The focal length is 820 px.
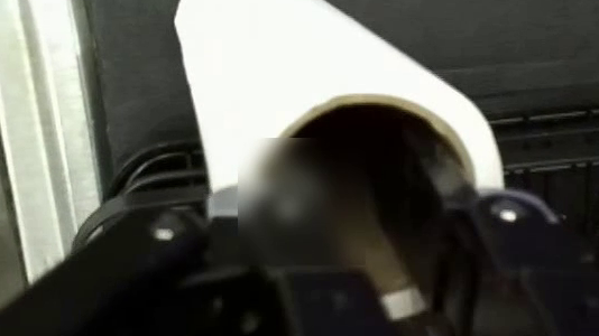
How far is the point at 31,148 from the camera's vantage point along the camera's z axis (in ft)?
1.15

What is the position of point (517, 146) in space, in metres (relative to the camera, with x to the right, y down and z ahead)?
(0.079, -0.009, 0.311)

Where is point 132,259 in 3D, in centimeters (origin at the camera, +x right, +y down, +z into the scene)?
(-2.3, 1.2, 11.2)

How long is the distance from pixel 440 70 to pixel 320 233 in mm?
267

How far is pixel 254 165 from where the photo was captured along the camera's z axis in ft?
0.49

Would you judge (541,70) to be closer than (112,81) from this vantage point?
No

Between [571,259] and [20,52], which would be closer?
[571,259]

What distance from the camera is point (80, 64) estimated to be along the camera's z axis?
0.34 metres

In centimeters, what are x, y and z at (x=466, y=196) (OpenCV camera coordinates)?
(2.7, 0.4, 14.0)

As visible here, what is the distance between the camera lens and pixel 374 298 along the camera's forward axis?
101mm

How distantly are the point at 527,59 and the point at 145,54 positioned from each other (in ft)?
0.57

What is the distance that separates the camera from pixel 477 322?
0.13m

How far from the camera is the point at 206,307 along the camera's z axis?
121 mm

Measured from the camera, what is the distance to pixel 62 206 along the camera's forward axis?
358 mm

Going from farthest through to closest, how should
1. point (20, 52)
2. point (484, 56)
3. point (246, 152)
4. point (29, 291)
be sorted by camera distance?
point (484, 56) > point (20, 52) > point (246, 152) > point (29, 291)

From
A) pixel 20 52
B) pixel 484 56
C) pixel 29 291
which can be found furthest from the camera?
pixel 484 56

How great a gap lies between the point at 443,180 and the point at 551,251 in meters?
0.03

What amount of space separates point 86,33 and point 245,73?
18.5 cm

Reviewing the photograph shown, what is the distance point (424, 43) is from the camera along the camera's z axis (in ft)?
1.22

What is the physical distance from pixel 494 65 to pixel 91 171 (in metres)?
0.19

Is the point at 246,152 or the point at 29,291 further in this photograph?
the point at 246,152

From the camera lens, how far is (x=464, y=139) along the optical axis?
0.15 meters
